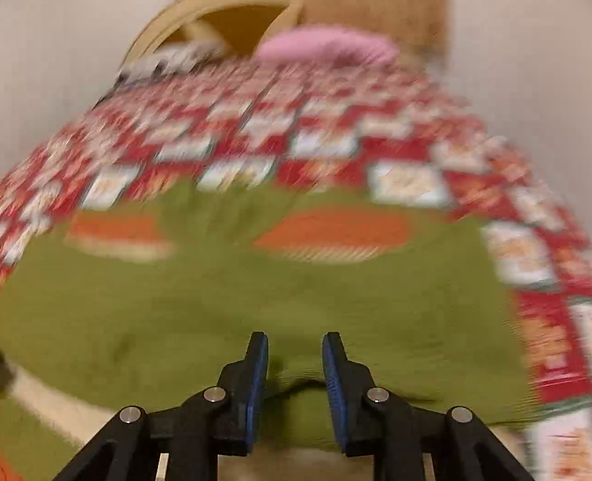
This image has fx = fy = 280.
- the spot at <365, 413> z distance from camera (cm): 6.7
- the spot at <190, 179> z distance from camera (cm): 27.0
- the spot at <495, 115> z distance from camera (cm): 127.9
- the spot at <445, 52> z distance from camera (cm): 113.4
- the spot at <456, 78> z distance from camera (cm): 122.3
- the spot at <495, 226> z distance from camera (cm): 21.8
